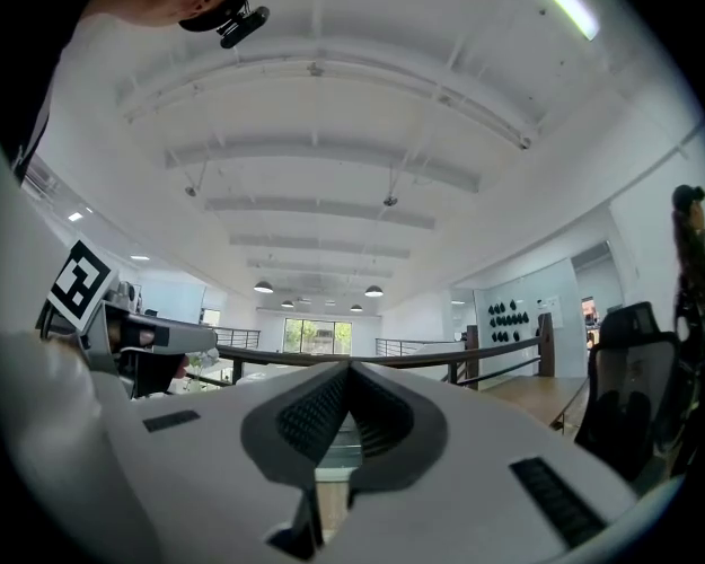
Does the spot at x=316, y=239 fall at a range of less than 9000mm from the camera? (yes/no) Yes.
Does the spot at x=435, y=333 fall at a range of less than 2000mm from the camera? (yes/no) No.
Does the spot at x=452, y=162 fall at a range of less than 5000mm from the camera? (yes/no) Yes.
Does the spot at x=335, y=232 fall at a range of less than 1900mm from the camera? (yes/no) No.
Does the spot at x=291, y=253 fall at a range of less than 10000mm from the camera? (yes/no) Yes.
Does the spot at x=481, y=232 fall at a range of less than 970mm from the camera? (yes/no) No.
